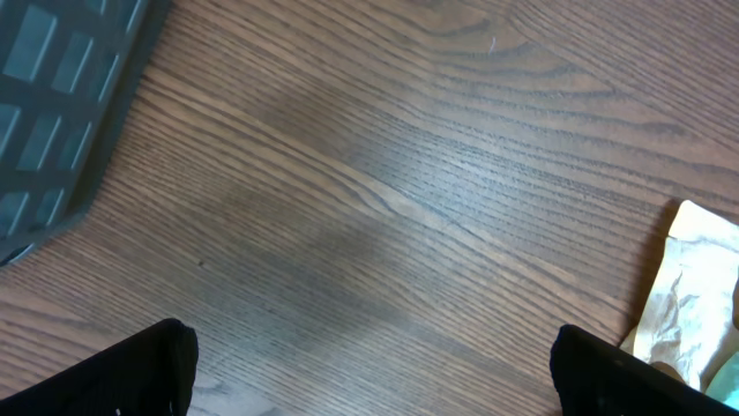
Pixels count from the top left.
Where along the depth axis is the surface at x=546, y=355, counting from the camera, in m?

0.250 metres

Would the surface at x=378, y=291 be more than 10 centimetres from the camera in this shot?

yep

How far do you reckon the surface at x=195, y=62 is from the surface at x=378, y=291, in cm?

18.3 centimetres

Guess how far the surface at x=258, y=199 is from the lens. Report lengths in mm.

236 millimetres

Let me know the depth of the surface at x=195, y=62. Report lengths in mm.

229 millimetres

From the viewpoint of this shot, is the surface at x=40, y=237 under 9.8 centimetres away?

nope

